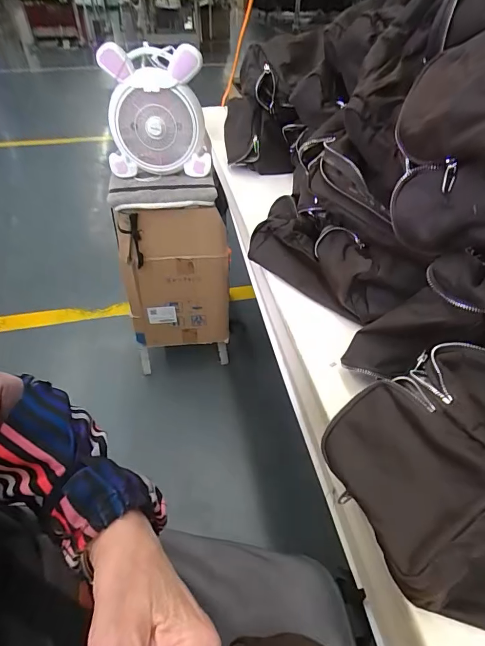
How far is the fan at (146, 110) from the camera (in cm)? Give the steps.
Opposite edges: (153, 47), (153, 174)
Real size ~ 29.2 cm
Apparent size = 174 - 47 = 127 px
Focal length ~ 380 px
Distance = focal length * real size / apparent size = 380 * 29.2 / 127 = 87.4 cm
